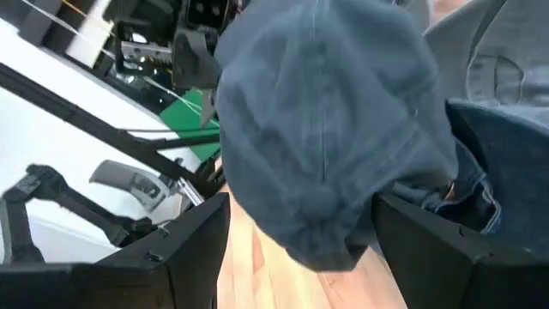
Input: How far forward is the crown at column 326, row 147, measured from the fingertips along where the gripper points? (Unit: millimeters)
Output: About 11 mm
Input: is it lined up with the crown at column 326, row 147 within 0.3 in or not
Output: No
